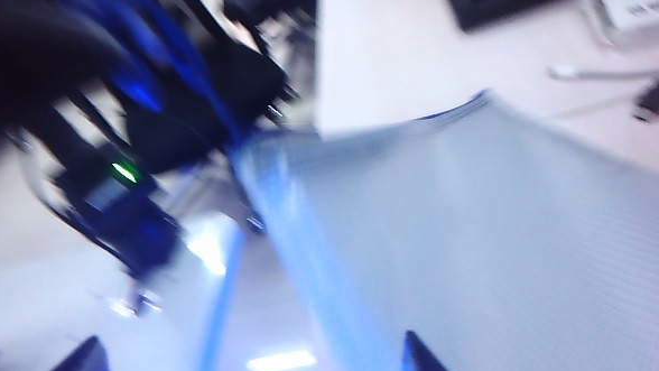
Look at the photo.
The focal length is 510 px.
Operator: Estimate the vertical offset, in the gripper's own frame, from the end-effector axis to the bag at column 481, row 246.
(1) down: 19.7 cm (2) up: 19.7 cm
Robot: (1)
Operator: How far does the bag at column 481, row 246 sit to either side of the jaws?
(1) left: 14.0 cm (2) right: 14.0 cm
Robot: (2)
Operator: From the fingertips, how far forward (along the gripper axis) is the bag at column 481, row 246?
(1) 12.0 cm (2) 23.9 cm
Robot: (2)
